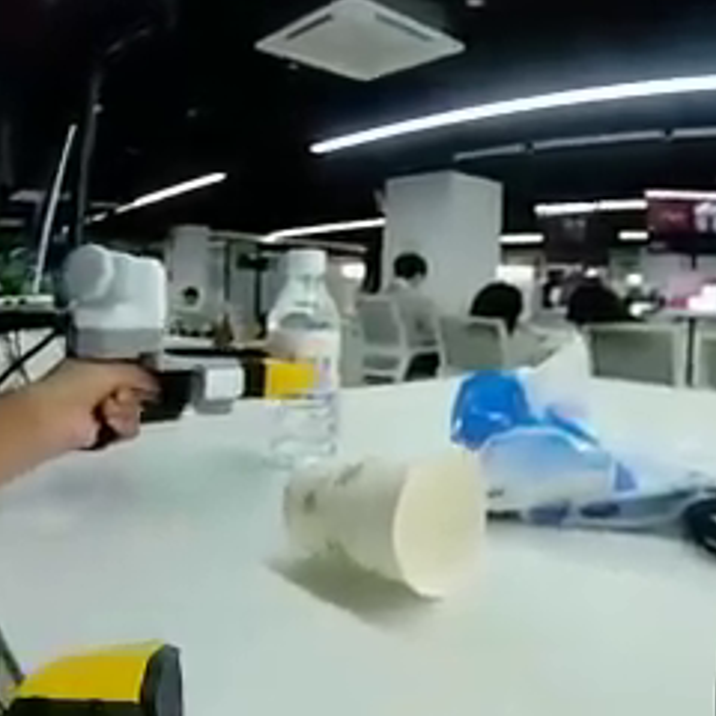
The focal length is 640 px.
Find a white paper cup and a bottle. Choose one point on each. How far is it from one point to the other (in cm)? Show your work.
White paper cup: pixel (401, 520), depth ~ 27.9 cm
Bottle: pixel (302, 326), depth ~ 50.9 cm
Gap in the image plane ~ 13.8 cm
Depth gap = 50.9 - 27.9 = 23.0 cm
Straight-line distance = sqrt(gap in the image plane**2 + depth gap**2) = sqrt(13.8**2 + 23.0**2) = 26.8 cm
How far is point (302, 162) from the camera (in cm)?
515.0
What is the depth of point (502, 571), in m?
0.33
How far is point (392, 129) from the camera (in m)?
4.81
